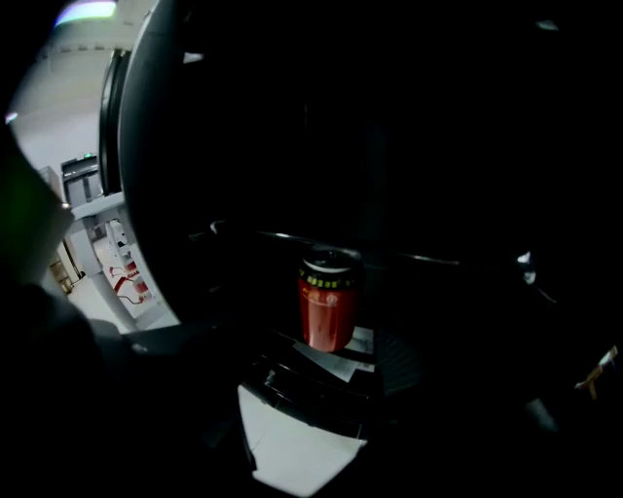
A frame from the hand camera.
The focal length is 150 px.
the depth at point (323, 312)? Answer in mm.

Around 122 mm

At what distance from the camera does the can at (329, 311) appear? Answer in mm.

Around 118 mm

Range to point (311, 302)? Answer in mm.

Around 128 mm

Depth of point (329, 329) from the viewer? Answer in mm.

Around 127 mm

